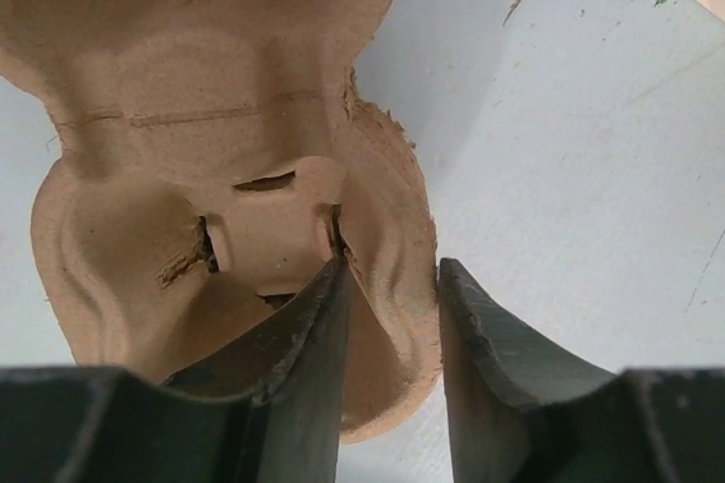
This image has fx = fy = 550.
After a vertical cut through the gripper's center, which piece, left or right, should I keep to get rid of the brown pulp cup carrier at (175, 12)? right
Does the right side of the frame lie nearer to the brown pulp cup carrier at (175, 12) than the left side does? no
